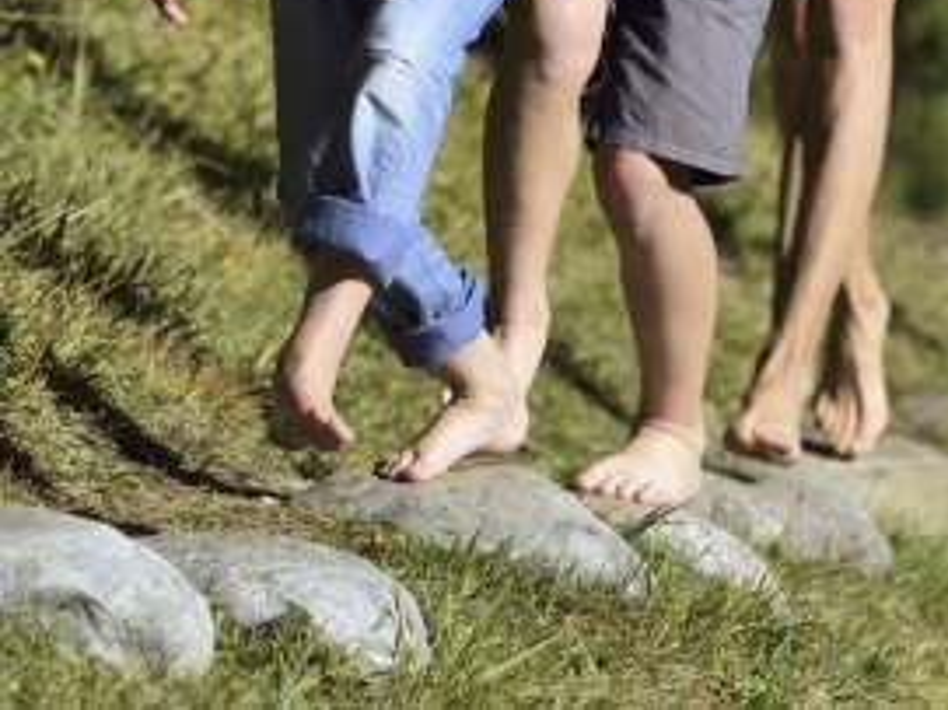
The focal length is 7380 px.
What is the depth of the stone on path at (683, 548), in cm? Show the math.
Edges: (578, 497), (785, 598)
Actual size ≈ 28.7 cm
Apparent size = √((785 − 578)² + (598 − 497)²) = 230 px
Depth = focal length × actual size ÷ apparent size = 7380 × 28.7 ÷ 230 = 920.9 cm
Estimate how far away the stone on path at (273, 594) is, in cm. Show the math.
Edges: (148, 544), (429, 649)
Actual size ≈ 31.6 cm
Apparent size = √((429 − 148)² + (649 − 544)²) = 300 px
Depth = focal length × actual size ÷ apparent size = 7380 × 31.6 ÷ 300 = 777.4 cm
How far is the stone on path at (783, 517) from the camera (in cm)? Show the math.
Edges: (695, 508), (887, 538)
Actual size ≈ 27.1 cm
Apparent size = √((887 − 695)² + (538 − 508)²) = 194 px
Depth = focal length × actual size ÷ apparent size = 7380 × 27.1 ÷ 194 = 1030.9 cm
